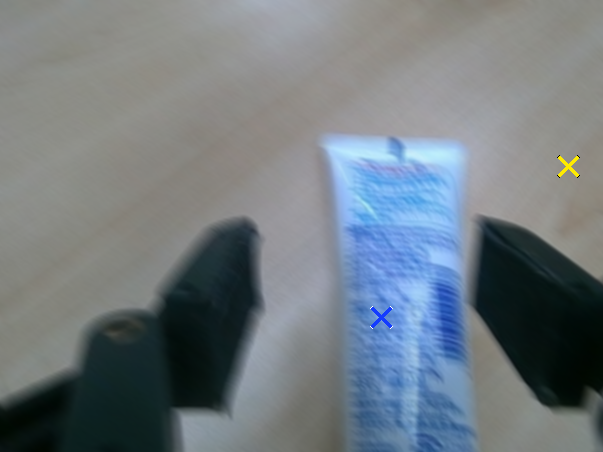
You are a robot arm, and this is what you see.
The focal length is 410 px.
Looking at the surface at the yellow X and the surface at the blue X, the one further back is the surface at the yellow X.
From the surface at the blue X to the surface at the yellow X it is 4.8 inches.
